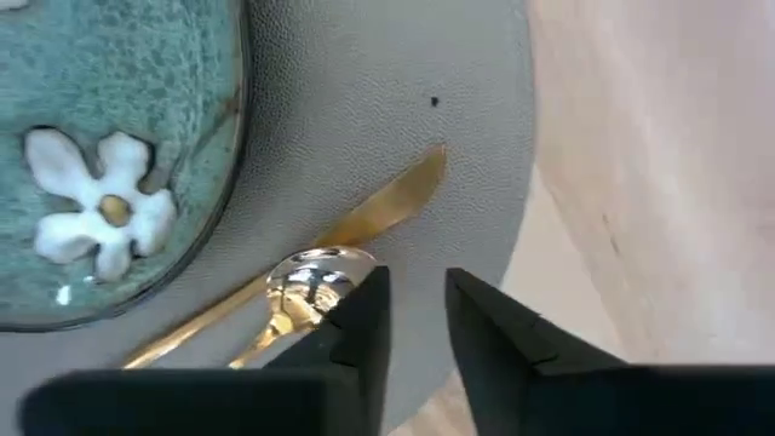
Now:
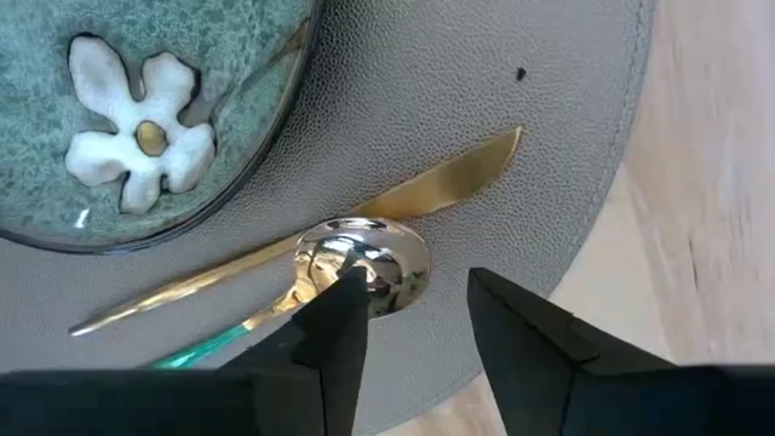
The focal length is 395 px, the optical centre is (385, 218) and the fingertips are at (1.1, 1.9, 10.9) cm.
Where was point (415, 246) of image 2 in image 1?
[369, 265]
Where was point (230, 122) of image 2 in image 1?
[187, 185]
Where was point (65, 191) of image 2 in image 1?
[39, 273]
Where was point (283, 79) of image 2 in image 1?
[228, 140]
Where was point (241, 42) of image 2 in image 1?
[186, 113]
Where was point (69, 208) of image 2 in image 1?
[45, 289]
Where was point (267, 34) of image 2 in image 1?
[207, 102]
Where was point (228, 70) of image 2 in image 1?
[178, 139]
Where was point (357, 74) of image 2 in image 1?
[294, 123]
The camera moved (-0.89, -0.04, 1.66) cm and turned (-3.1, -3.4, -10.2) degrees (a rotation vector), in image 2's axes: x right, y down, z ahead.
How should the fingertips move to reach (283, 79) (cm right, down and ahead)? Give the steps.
Match in image 1: (228, 140)
Lens distortion: small
Corrected for the turn = (228, 140) rotated by (3.1, 3.4, 10.2) degrees = (270, 95)
Disparity in y = 95 - 79 = 16 px
Pixels from centre = 95 - 218 = -123 px
Depth = (focal length * move down - pixels from centre * move ahead) / disparity = (395 * (-0.04) - (-123) * 1.66) / 16 = (-15.8 - (-204.18)) / 16 = 188.38 / 16 = 11.8 cm
Right of the camera = (x - centre x) * depth / focal length = (283 - 385) * 11.8 / 395 = -3.0 cm
Down from the camera = (y - centre y) * depth / focal length = (79 - 218) * 11.8 / 395 = -4.2 cm
From the fingertips = (right, down, depth) - fingertips = (-3.0, -4.2, 11.8) - (1.1, 1.9, 10.9) = (-4.1, -6.1, 0.9) cm
Is that point where the fingertips would close? no
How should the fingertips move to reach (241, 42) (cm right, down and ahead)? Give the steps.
Match in image 1: (186, 113)
Lens distortion: small
Corrected for the turn = (186, 113) rotated by (3.1, 3.4, 10.2) degrees = (234, 61)
Disparity in y = 61 - 42 = 19 px
Pixels from centre = 61 - 218 = -157 px
Depth = (focal length * move down - pixels from centre * move ahead) / disparity = (395 * (-0.04) - (-157) * 1.66) / 19 = (-15.8 - (-260.62)) / 19 = 244.82 / 19 = 12.9 cm
Right of the camera = (x - centre x) * depth / focal length = (241 - 385) * 12.9 / 395 = -4.7 cm
Down from the camera = (y - centre y) * depth / focal length = (42 - 218) * 12.9 / 395 = -5.7 cm
From the fingertips = (right, down, depth) - fingertips = (-4.7, -5.7, 12.9) - (1.1, 1.9, 10.9) = (-5.8, -7.6, 2.0) cm
Is that point where the fingertips would close? no
